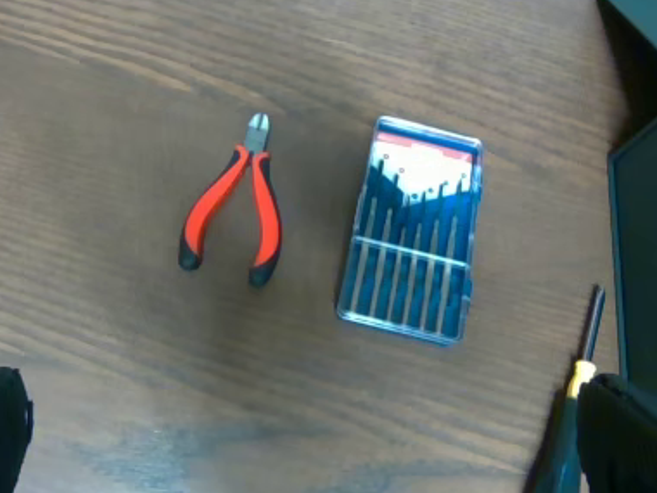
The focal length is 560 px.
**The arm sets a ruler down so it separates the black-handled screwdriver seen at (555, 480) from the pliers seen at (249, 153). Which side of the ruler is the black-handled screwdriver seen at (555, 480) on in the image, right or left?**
right

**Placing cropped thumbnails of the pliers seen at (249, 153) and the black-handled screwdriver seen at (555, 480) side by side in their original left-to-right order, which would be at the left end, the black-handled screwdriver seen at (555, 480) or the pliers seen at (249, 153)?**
the pliers

